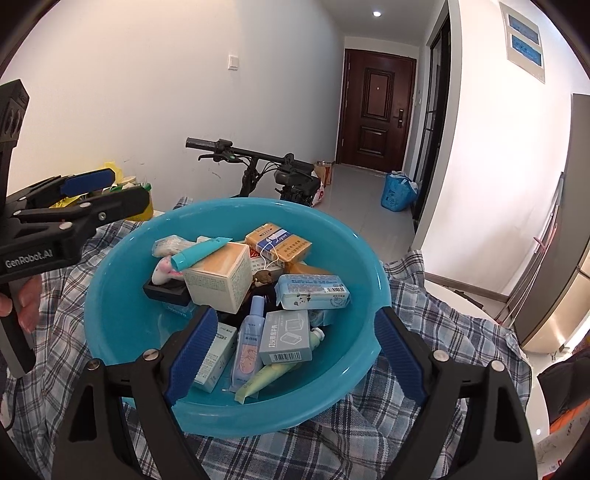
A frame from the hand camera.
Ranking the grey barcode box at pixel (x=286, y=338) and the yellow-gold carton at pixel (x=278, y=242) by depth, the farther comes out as the yellow-gold carton.
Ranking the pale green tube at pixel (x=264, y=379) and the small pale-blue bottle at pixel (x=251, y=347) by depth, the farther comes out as the small pale-blue bottle.
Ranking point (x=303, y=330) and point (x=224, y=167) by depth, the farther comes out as point (x=224, y=167).
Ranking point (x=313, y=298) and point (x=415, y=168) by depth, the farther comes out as point (x=415, y=168).
